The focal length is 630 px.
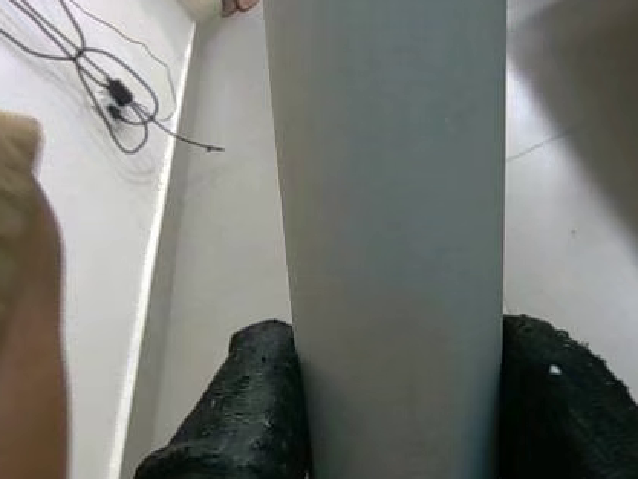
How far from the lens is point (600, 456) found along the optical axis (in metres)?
0.060

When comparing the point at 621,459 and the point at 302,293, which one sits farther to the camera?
the point at 302,293

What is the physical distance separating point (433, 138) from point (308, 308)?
27mm

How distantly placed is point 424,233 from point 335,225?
11 millimetres

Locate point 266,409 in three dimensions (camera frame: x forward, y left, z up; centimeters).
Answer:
(7.5, 0.6, -2.1)

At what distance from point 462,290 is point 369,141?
0.021m

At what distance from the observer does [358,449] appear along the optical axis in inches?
3.20

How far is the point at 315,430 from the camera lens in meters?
0.085

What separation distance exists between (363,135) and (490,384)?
0.037 meters

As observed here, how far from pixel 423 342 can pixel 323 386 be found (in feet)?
0.051

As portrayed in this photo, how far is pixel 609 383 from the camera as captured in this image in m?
0.070

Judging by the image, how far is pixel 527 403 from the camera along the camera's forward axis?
0.252 feet

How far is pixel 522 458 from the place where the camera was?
0.076 metres

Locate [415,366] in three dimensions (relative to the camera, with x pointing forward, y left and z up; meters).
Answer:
(0.076, -0.012, -0.016)

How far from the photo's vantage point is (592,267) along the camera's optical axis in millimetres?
942

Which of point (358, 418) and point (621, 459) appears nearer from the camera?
point (621, 459)

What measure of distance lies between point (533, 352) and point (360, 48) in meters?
0.043

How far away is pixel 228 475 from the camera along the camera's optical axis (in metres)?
0.060

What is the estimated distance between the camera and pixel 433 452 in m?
0.079

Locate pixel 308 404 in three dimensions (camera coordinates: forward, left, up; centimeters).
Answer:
(8.5, 0.1, -2.3)
